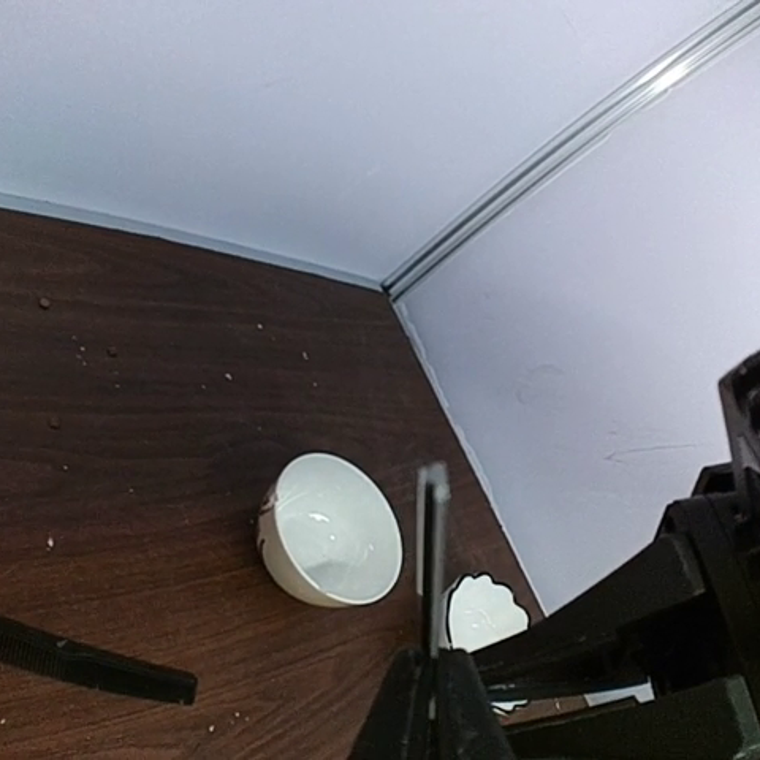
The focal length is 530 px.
Expressed in the hand's own frame, the displacement to the black comb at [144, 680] is 17.1 centimeters left, 17.4 centimeters down and 10.0 centimeters forward.
